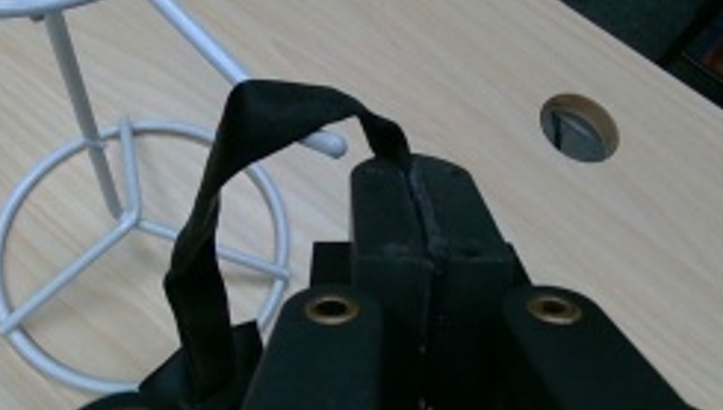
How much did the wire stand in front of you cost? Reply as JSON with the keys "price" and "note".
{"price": null, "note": "The photo doesn't show what the stand cost, so I can't tell."}
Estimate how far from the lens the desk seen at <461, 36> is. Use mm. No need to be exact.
The distance from the camera to the desk seen at <461, 36> is 397 mm.
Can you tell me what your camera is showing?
A black looped strap rises near black gripper parts with brass-coloured rings, with a pale wire stand behind it on a light wood-grain desk that has a round hole in it.
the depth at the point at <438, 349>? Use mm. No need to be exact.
As far as I can tell, the point at <438, 349> is 84 mm from the camera.
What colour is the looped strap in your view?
Black
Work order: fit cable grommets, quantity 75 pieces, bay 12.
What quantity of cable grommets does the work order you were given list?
The work order lists 75 pieces.
